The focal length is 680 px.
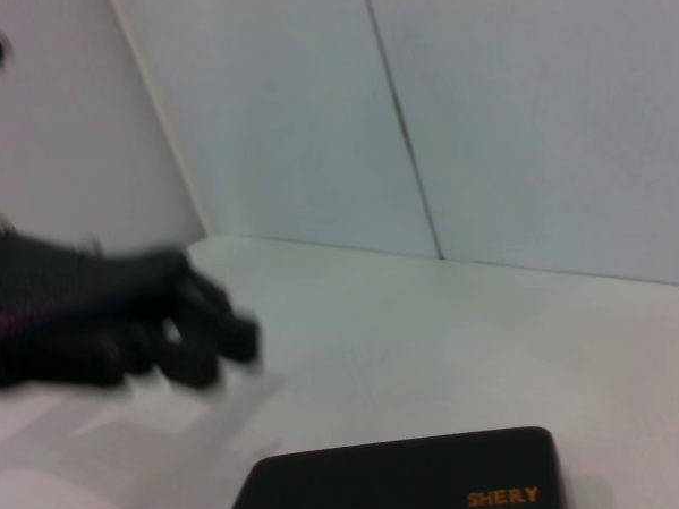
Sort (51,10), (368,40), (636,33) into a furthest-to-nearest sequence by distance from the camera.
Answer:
(51,10) > (368,40) > (636,33)

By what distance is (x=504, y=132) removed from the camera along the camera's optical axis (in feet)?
1.714

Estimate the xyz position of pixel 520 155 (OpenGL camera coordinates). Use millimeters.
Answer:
(138, 75, -523)

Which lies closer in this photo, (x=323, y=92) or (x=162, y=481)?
(x=162, y=481)

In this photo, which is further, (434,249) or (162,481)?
(434,249)

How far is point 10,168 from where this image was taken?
80.4 centimetres

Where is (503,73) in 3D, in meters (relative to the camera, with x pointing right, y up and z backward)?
(0.119, 0.132, -0.498)

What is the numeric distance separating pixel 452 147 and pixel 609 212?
136 millimetres

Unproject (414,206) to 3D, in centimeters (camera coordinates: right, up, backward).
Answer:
(6.9, 4.4, -63.3)

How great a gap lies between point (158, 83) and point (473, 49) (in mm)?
487

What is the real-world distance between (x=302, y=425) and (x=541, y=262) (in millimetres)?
238

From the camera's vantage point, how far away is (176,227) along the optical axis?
3.083 ft

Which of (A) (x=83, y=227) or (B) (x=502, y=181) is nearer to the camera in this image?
(B) (x=502, y=181)

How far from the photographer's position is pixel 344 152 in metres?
0.671

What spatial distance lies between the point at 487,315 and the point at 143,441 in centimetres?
28.0

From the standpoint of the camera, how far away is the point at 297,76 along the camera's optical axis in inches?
26.33

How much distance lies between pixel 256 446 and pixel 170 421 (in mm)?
96

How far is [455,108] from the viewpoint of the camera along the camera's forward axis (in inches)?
21.42

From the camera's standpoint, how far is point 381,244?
2.290 feet

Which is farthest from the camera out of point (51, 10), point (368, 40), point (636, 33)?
point (51, 10)

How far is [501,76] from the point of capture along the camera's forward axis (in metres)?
0.502

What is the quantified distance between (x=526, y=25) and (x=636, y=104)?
0.091 m

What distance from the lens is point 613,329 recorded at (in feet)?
1.554
